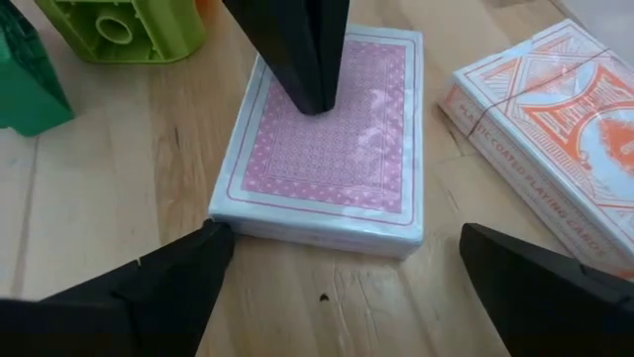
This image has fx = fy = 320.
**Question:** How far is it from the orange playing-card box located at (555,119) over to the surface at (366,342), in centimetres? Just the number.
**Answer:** 10.1

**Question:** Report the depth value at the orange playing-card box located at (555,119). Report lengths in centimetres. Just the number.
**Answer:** 11.4

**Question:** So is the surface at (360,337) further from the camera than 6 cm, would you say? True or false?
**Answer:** true

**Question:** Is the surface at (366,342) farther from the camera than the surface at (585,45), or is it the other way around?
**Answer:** surface at (585,45)

